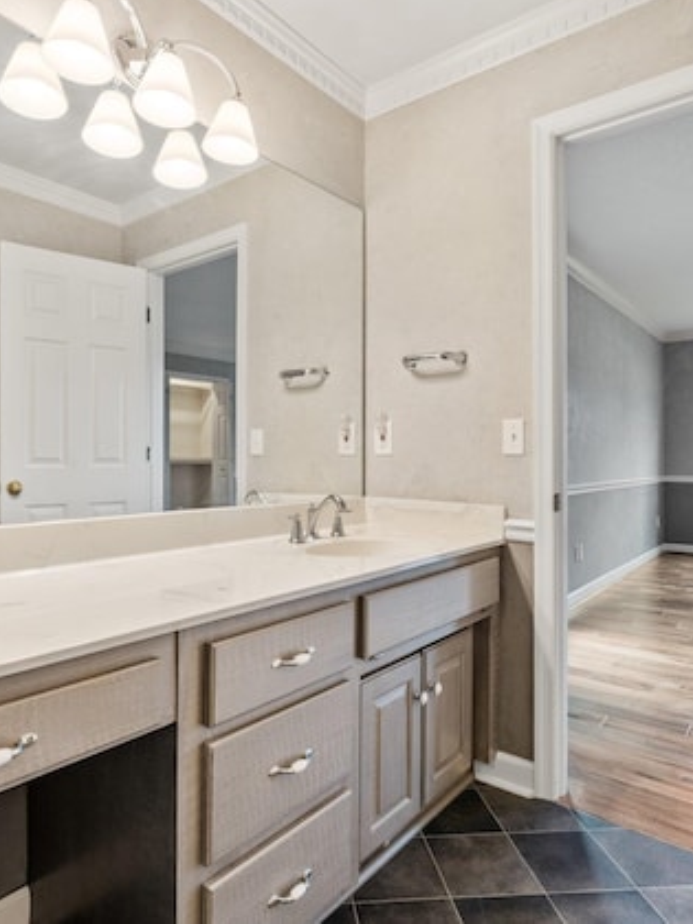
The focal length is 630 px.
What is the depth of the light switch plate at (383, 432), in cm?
237.9
